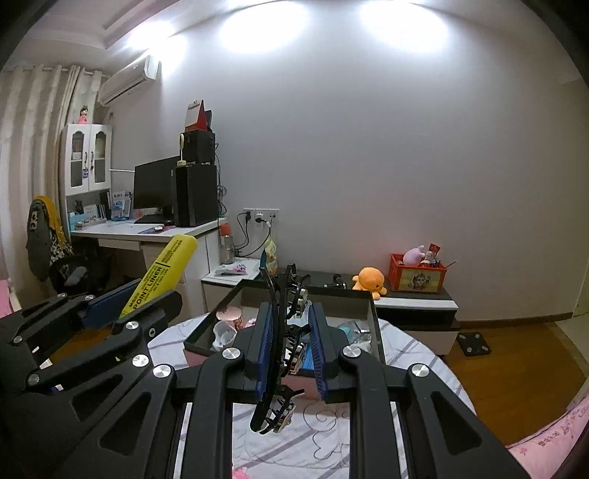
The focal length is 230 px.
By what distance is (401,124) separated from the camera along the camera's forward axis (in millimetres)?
1170

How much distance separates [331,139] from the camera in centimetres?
128.4

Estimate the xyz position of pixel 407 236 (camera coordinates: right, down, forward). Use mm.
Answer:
(710, -27, 1322)

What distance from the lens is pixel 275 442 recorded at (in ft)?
0.595

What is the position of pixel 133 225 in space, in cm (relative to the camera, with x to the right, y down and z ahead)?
(-122.0, -12.7, 142.6)

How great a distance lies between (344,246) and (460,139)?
3.587ft

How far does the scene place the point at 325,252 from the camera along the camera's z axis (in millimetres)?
1455

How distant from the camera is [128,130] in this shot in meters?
1.589

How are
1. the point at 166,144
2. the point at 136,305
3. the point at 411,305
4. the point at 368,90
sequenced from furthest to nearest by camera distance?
the point at 166,144
the point at 368,90
the point at 411,305
the point at 136,305

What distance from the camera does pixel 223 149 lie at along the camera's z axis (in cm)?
143.4

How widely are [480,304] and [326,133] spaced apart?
5.513ft

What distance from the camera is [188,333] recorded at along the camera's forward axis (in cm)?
37.2

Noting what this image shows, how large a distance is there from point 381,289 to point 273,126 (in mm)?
1172

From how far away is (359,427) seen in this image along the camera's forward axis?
0.041 metres

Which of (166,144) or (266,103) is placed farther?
(166,144)

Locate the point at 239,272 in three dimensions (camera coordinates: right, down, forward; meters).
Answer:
(-0.316, 0.190, 1.289)

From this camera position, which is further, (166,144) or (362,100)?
(166,144)

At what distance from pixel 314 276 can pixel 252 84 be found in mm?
1355

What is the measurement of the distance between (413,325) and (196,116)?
1.729 meters

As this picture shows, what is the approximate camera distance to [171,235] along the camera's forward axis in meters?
1.071

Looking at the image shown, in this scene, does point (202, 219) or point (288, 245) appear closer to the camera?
point (202, 219)

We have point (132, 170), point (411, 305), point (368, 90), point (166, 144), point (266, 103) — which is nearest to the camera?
point (411, 305)

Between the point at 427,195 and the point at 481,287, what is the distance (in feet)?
2.754
